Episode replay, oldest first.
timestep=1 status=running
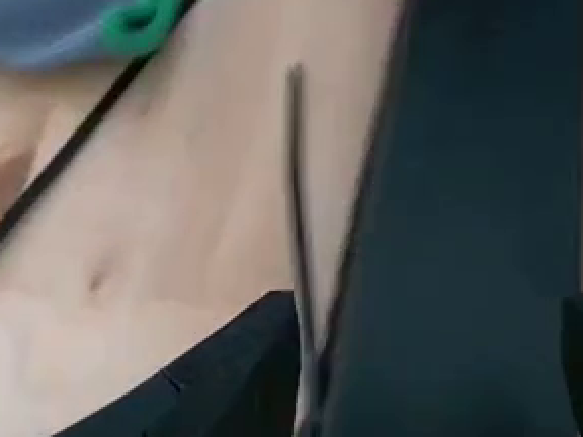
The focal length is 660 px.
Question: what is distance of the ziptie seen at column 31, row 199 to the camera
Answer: The ziptie seen at column 31, row 199 sits about 215 millimetres away.

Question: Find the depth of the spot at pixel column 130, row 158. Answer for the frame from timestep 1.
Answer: Approximately 220 millimetres.

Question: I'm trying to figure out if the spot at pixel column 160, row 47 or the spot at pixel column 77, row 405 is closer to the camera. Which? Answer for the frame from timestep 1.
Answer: the spot at pixel column 77, row 405

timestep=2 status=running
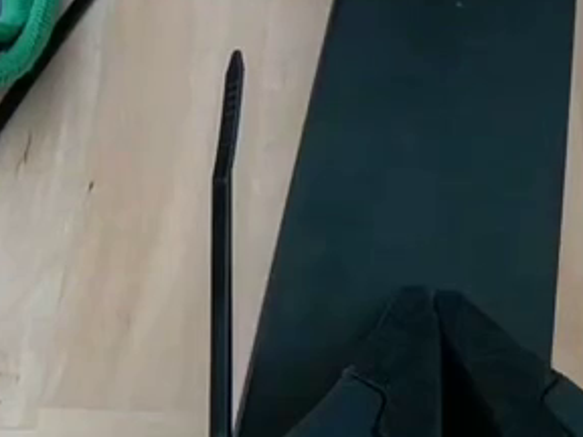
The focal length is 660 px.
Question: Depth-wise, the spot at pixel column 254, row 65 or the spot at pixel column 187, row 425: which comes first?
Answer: That would be the spot at pixel column 187, row 425.

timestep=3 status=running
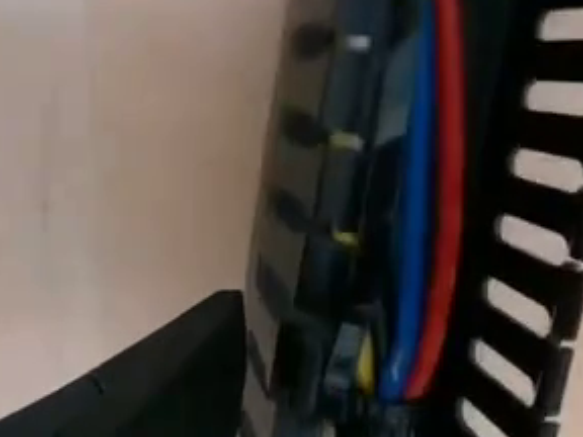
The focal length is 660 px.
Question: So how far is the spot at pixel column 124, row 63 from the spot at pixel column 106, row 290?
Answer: Looks like 45 millimetres.

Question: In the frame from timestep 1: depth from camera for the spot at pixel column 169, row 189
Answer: Depth: 217 millimetres.

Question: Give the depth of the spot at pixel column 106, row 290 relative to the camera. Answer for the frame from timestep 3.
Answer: I'd say 138 millimetres.

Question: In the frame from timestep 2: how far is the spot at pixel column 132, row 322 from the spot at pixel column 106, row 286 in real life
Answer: 11 millimetres

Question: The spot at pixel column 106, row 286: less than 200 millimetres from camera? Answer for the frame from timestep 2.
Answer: yes

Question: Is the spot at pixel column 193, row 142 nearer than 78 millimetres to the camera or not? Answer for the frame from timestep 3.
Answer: no

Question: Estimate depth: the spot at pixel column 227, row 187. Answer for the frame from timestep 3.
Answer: Estimated at 138 millimetres.

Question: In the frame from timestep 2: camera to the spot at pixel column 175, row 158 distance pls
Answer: I'd estimate 176 millimetres.

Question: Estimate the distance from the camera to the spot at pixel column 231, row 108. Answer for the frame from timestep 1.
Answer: About 227 millimetres from the camera.

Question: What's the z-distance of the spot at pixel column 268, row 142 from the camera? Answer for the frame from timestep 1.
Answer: Close to 223 millimetres.

